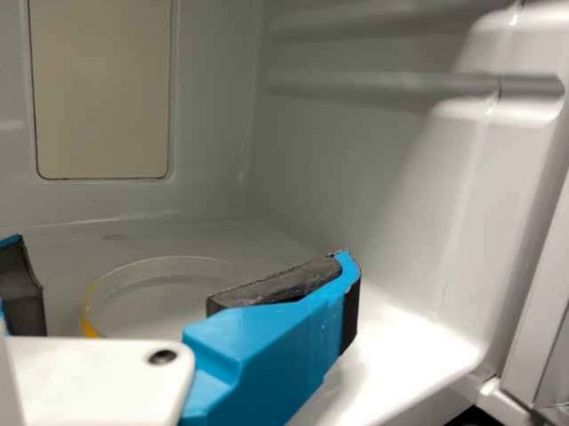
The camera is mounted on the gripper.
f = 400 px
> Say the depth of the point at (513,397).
roughly 0.187 meters
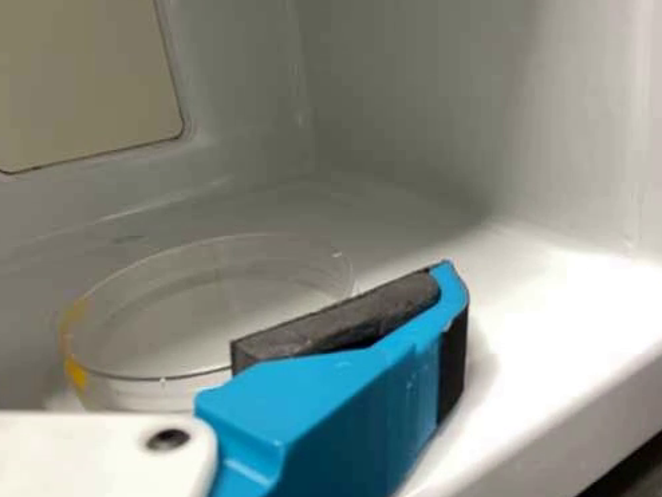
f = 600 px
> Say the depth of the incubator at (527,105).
roughly 0.199 meters
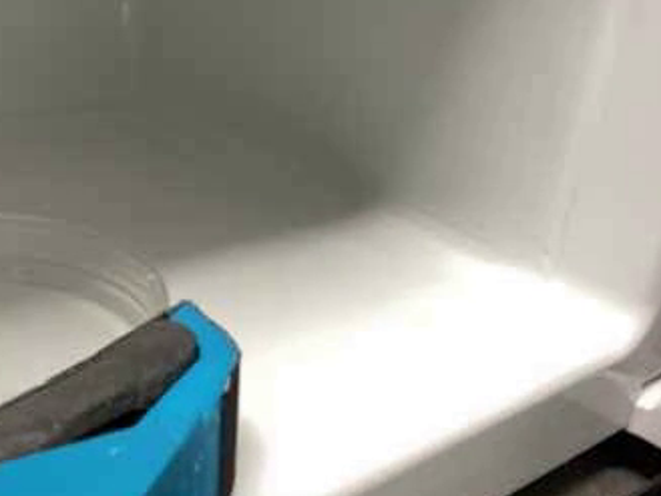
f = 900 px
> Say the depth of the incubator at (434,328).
roughly 0.217 meters
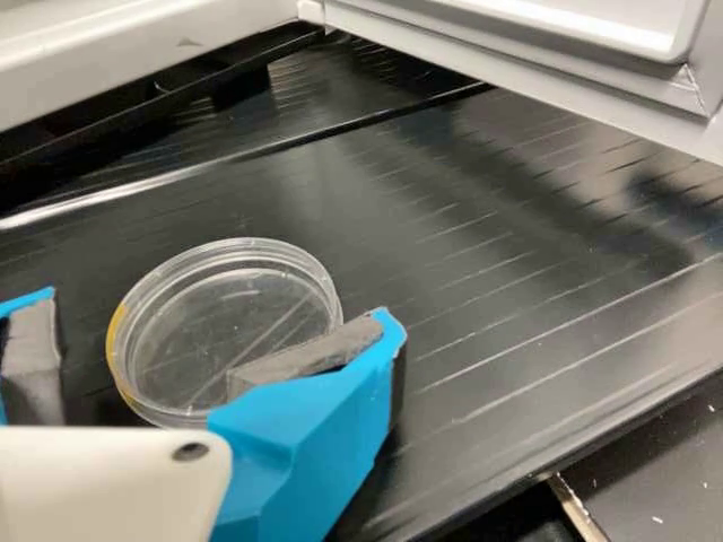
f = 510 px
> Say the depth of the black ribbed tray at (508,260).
roughly 0.233 meters
